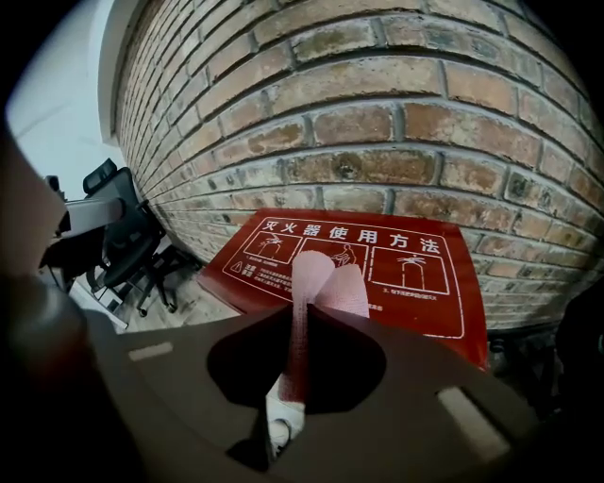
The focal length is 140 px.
i need the depth for the cloth near 326,282
11 centimetres
How far from the camera would you say the box near 425,284 is?
11 centimetres
Next, the distance between the cloth near 326,282 and the box near 425,284.
10 centimetres
which one is more distant the point at 243,213 or the point at 333,112
the point at 243,213
From where this photo was taken, how far away is the point at 343,171?
20 centimetres
Figure out whether the point at 430,261 or the point at 316,222 is nearer the camera.
the point at 430,261
The point at 407,189 is how far from the camera?
17 centimetres
Please report the distance between the lens and the point at 235,258.
20 centimetres
